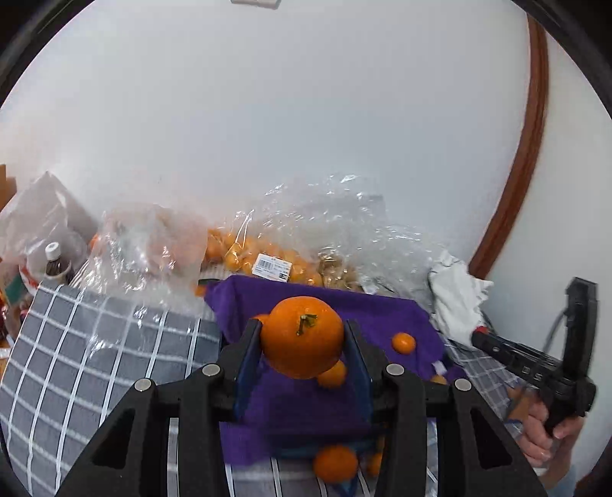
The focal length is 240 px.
The breadth of the large orange at (302, 332) is about 4.0 centimeters.
Of the two, the large orange at (302, 332) and the white cloth, the farther is the white cloth.
